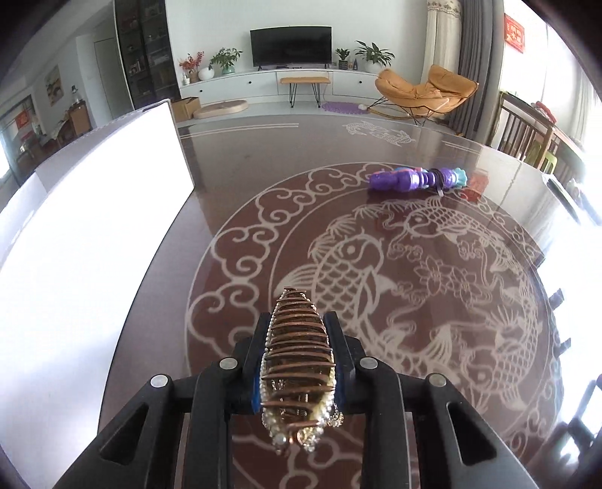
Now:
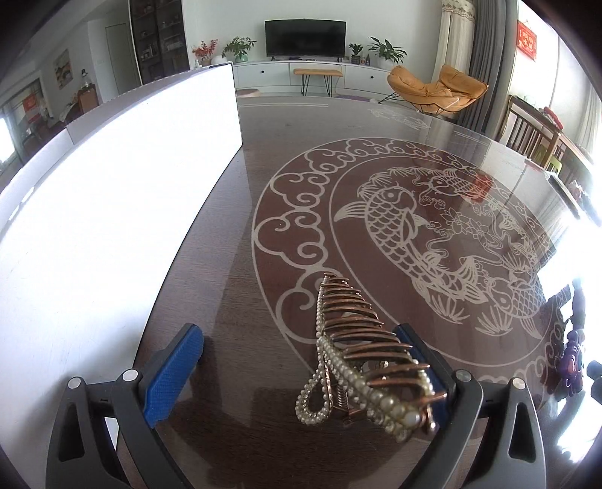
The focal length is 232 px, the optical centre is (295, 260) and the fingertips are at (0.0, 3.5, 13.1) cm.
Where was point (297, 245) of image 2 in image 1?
[229, 331]
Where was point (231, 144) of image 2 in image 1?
[178, 190]
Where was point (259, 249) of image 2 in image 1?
[191, 334]
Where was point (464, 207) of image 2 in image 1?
[448, 250]
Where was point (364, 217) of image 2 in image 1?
[311, 289]
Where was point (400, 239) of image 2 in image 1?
[353, 316]
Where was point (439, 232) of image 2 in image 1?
[408, 297]
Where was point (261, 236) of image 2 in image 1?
[194, 318]
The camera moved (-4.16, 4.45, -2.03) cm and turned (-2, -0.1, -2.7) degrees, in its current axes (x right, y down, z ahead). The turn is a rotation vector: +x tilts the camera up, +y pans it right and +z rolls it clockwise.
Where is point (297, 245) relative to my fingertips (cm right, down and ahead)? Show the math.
Same point in image 1: (229, 331)
Lens distortion: small
Corrected for the turn = (229, 331) rotated by (2, 0.1, 2.7) degrees = (227, 319)
Parallax in y = 319 - 245 = 74 px
Pixels from centre = 319 - 260 = 59 px
Depth = (focal length * move down - pixels from centre * move ahead) / parallax = (232 * 4.45 - 59 * (-2.03)) / 74 = (1032.4 - (-119.77)) / 74 = 1152.17 / 74 = 15.6 cm
Right of the camera = (x - centre x) * depth / focal length = (297 - 295) * 15.6 / 232 = 0.1 cm
Down from the camera = (y - centre y) * depth / focal length = (245 - 260) * 15.6 / 232 = -1.0 cm
From the fingertips = (right, down, depth) - fingertips = (0.1, -1.0, 15.6) - (0.0, 3.5, 13.1) = (0.1, -4.5, 2.5) cm
Would the fingertips close on that exact spot? no
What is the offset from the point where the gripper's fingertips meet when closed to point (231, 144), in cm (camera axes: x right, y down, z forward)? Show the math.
Same point in image 1: (178, 190)
Lens distortion: too large to triangulate
Depth by eye ≈ 21.0 cm
Right of the camera ≈ -6.6 cm
Down from the camera ≈ -11.9 cm
From the fingertips = (right, down, depth) - fingertips = (-6.6, -11.9, 21.0) - (0.0, 3.5, 13.1) = (-6.6, -15.4, 7.9) cm
Would the fingertips close on that exact spot? no
